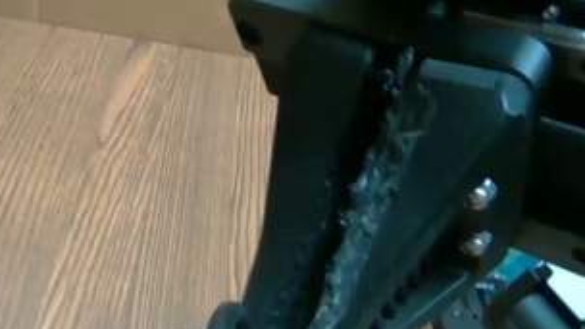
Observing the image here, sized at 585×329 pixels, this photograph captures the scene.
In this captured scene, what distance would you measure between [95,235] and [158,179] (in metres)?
0.111

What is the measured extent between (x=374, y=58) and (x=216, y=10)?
0.808 m

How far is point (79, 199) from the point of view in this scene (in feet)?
2.117

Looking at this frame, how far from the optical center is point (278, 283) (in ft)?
0.391

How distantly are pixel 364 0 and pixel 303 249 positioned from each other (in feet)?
0.169

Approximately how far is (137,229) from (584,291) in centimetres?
40.3

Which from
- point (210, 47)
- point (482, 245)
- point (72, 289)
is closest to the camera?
point (482, 245)

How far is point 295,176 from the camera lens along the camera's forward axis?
4.84 inches

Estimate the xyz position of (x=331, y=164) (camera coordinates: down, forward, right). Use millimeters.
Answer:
(0, 121, 7)

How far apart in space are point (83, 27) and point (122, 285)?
487 millimetres

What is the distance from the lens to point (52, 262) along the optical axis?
575 millimetres

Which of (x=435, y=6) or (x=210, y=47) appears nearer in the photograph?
(x=435, y=6)

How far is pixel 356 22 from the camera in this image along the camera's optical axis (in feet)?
0.416

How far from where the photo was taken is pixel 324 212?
0.121 meters

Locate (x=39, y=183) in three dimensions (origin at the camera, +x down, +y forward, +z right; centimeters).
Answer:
(2.1, 64.8, -27.3)

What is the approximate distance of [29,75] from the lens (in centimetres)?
79.2

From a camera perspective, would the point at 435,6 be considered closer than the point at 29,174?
Yes

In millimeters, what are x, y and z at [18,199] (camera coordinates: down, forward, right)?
(36, 624, -286)

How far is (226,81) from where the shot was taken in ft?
2.919

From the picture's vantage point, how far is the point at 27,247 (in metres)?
0.581

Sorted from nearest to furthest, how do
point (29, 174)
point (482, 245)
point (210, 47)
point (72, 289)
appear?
point (482, 245) → point (72, 289) → point (29, 174) → point (210, 47)

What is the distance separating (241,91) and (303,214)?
30.22 inches

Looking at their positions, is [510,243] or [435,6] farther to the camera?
[510,243]
